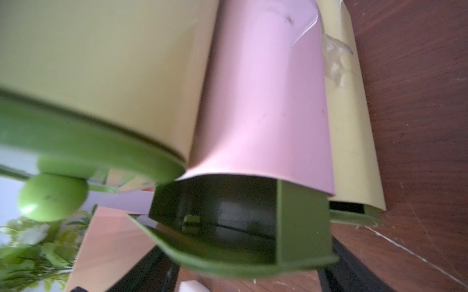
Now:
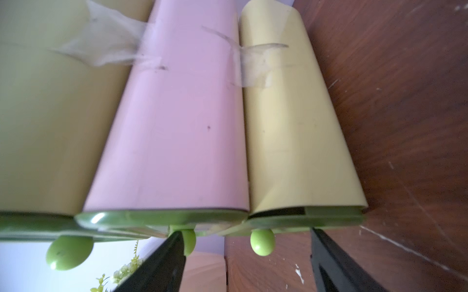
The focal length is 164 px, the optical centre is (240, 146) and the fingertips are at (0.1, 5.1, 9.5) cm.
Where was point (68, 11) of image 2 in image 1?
out of view
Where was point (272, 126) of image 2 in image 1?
[347, 127]
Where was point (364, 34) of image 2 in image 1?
[408, 77]
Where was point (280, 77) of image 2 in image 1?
[351, 82]
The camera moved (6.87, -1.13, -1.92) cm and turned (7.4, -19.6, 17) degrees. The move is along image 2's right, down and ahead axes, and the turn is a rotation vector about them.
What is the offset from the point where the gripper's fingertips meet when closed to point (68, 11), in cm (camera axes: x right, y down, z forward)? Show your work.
In image 1: out of view, so can't triangulate
Depth ≈ 8.8 cm
Right of the camera ≈ -9.3 cm
Down from the camera ≈ -6.8 cm
From the fingertips = (right, down, depth) − fingertips = (-9.3, -6.8, 8.8) − (0.1, 5.1, 9.5) = (-9.4, -11.9, -0.7) cm
Would the fingertips close on that exact spot? no
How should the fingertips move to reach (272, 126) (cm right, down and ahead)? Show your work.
In image 1: (347, 127)
Lens distortion: small
Without the rotation = (347, 127) rotated by (-7.4, 19.6, -17) degrees = (437, 95)
Shift in x = 437 − 272 = 165 px
Pixels from centre = 437 − 240 = 197 px
Depth = (focal length × move right − pixels from centre × move ahead) / shift = (164 × 6.87 − 197 × (-1.92)) / 165 = (1126.68 − (-378.24)) / 165 = 1504.92 / 165 = 9.1 cm
Right of the camera = (x − centre x) × depth / focal length = (272 − 240) × 9.1 / 164 = 1.8 cm
Down from the camera = (y − centre y) × depth / focal length = (126 − 146) × 9.1 / 164 = -1.1 cm
From the fingertips = (right, down, depth) − fingertips = (1.8, -1.1, 9.1) − (0.1, 5.1, 9.5) = (1.7, -6.2, -0.4) cm
Would the fingertips close on that exact spot? no
